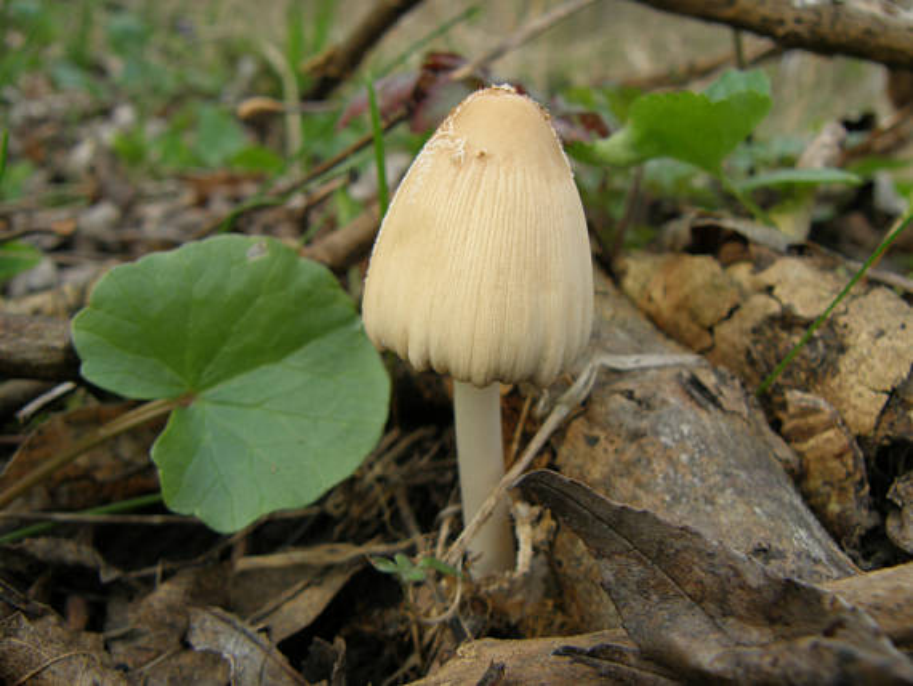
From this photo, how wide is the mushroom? 3.0 cm
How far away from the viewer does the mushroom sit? 10.7 cm
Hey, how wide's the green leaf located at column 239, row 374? 4.3 cm
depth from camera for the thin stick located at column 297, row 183 18.2 cm
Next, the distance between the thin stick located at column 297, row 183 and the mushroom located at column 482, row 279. 8.9 cm
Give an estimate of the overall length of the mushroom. 6.5 cm
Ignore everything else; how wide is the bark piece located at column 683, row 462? 4.2 cm
